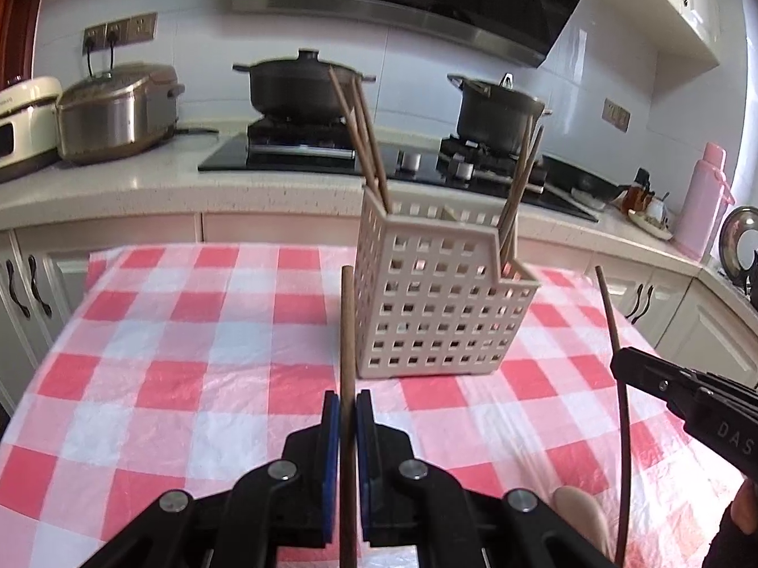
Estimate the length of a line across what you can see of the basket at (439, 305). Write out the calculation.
Actual size ≈ 16.7 cm
Edges: (444, 189), (449, 374)
Size in the image = sqrt((449 - 444)^2 + (374 - 189)^2) = 185 px
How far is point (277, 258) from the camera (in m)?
0.47
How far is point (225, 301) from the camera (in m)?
0.37
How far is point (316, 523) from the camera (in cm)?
6.3
